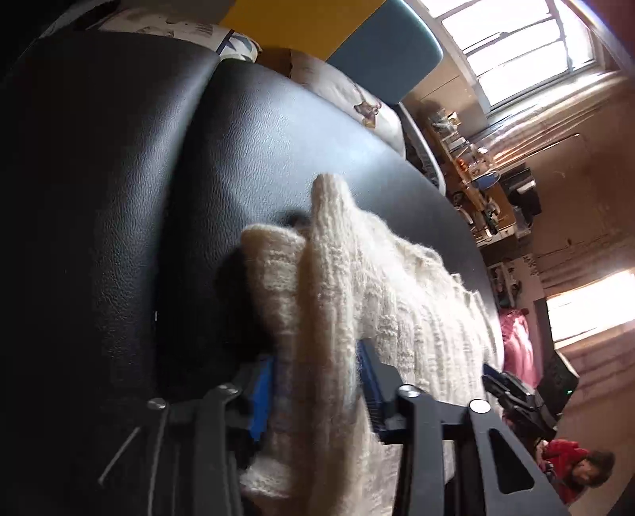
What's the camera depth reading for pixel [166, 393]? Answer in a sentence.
The camera is separated from pixel [166, 393] by 0.095 meters.

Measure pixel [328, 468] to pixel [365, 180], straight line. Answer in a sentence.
A string stretched from pixel [328, 468] to pixel [365, 180] would measure 0.301 meters.

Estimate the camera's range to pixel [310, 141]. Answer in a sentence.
By my estimate, pixel [310, 141] is 0.239 meters from the camera.

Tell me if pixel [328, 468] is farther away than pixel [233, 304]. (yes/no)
no

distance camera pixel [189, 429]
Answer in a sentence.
By my estimate, pixel [189, 429] is 0.061 meters from the camera.

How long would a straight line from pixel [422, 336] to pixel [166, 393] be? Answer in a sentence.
The vector from pixel [422, 336] to pixel [166, 393] has a length of 0.173 meters.

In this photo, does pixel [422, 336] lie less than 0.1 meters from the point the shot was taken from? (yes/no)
no

